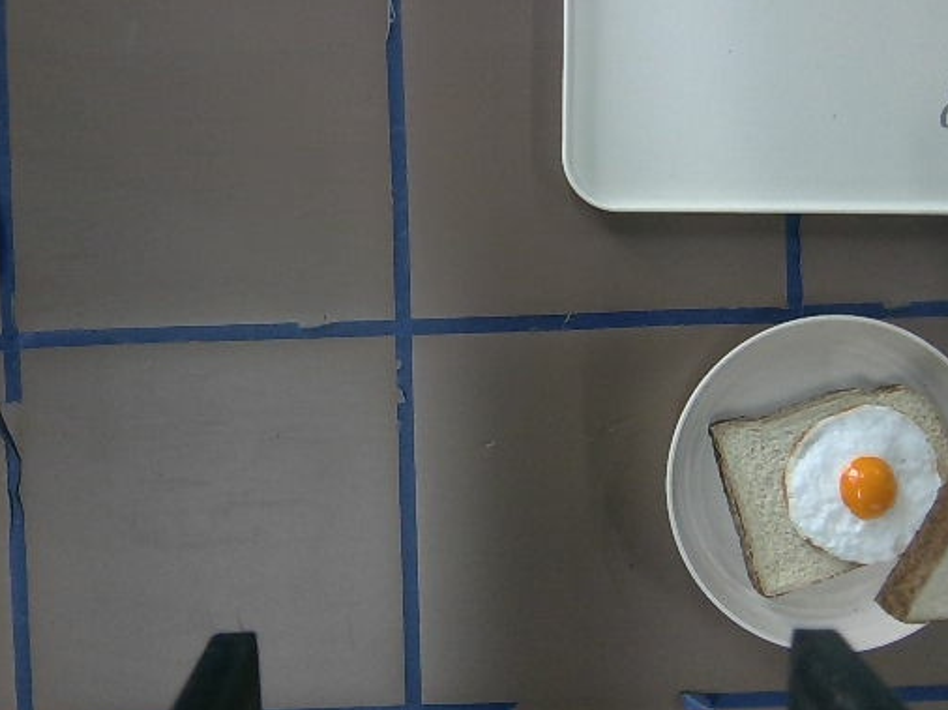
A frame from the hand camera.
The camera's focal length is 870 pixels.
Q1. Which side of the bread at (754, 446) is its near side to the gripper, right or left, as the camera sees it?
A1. Left

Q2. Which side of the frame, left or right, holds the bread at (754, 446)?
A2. Right

